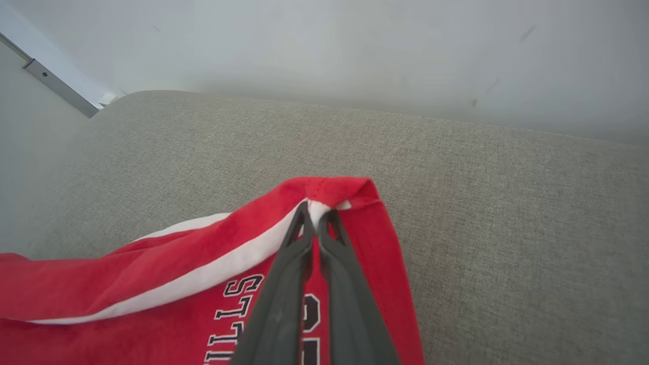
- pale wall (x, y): [355, 51]
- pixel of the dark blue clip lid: dark blue clip lid not visible
